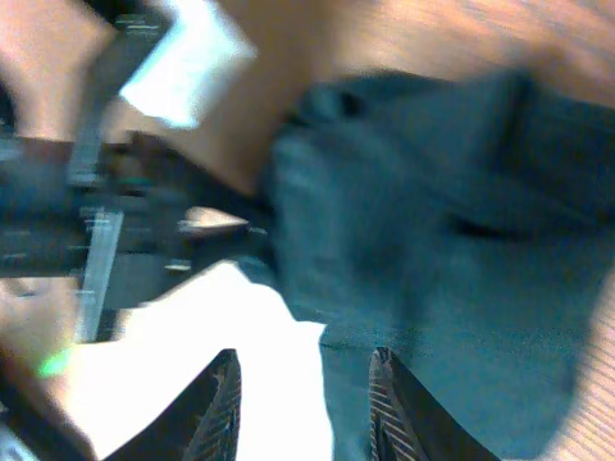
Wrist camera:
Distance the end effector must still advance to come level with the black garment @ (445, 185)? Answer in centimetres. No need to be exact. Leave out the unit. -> 11
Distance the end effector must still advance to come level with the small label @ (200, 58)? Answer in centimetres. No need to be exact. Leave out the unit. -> 9
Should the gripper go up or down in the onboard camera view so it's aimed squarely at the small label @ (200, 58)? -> up
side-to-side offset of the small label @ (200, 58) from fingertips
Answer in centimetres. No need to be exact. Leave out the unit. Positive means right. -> -4
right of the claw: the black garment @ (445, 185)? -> yep
